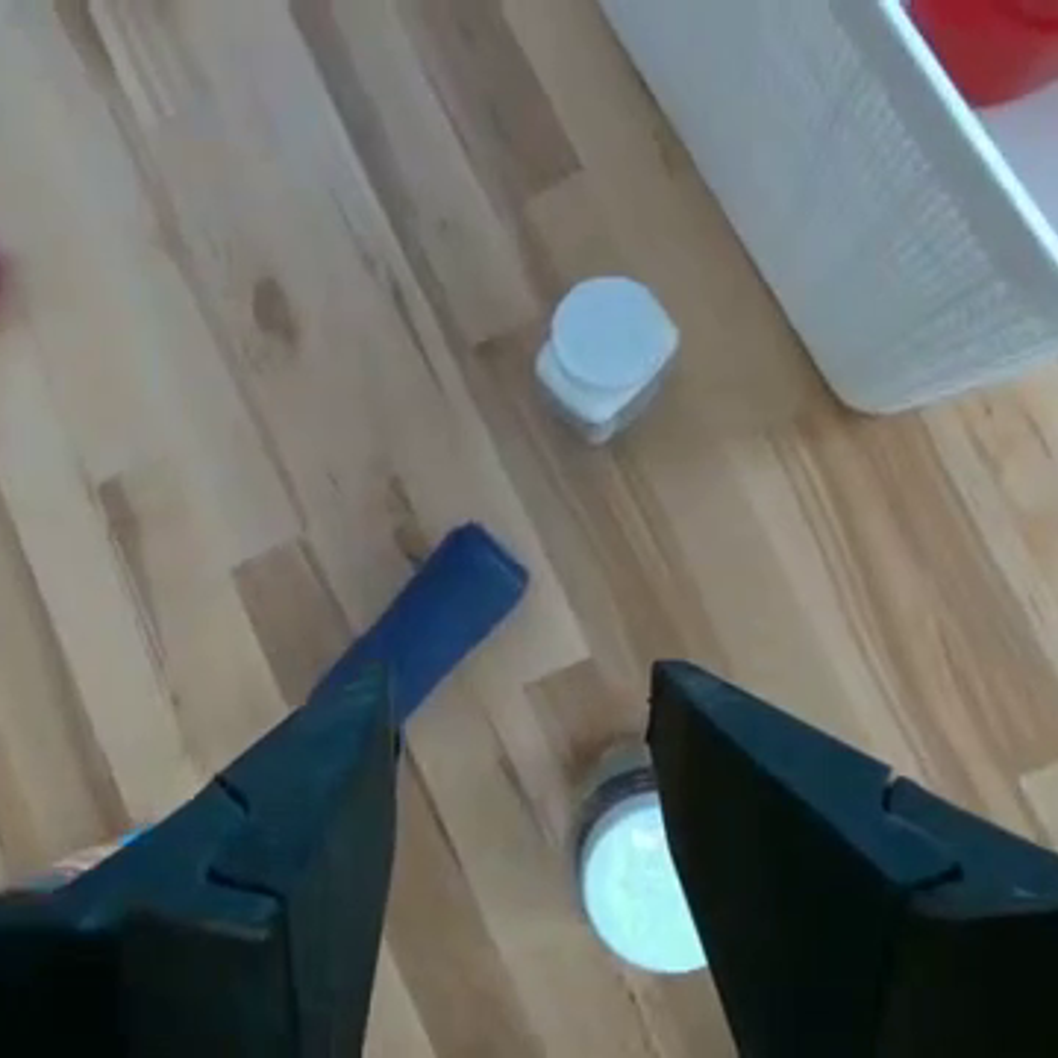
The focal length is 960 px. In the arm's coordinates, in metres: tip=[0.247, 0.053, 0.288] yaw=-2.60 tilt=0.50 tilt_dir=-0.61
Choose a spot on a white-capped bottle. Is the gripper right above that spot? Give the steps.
White-capped bottle: pixel (609, 351)
Spot straight below the gripper: (620, 646)
Error right in the image ≈ 0.001 m
Error up in the image ≈ 0.104 m
Image right, in the arm's axes = (cos(yaw), sin(yaw)) = (cos(-2.60), sin(-2.60)) = (-0.857, -0.516)
Image up, in the arm's axes = (-sin(yaw), cos(yaw)) = (0.516, -0.857)
Move = error right · image right + error up · image up = 0.001 · (-0.857, -0.516) + 0.104 · (0.516, -0.857) = (0.053, -0.090) m
Goal = tip + move = (0.247, 0.053) + (0.053, -0.090) = (0.300, -0.037) m
Length of the move = √(0.053² + (-0.090)²) = 0.104 m
Lined up (within 0.02 m)? 0.104 ≥ 0.02, so no
